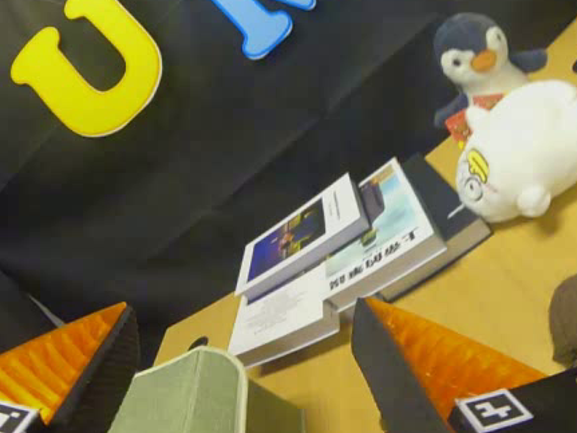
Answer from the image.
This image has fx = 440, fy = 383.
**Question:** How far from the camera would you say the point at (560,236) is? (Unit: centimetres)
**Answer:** 42.1 centimetres.

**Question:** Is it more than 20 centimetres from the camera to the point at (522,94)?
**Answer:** yes

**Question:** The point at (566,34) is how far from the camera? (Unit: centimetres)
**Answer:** I'd estimate 65.4 centimetres.

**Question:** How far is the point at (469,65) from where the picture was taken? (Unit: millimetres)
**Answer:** Depth: 504 millimetres.

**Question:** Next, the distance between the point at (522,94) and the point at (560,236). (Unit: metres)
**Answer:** I get 0.198 metres.

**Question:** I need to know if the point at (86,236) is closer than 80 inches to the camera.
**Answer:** yes

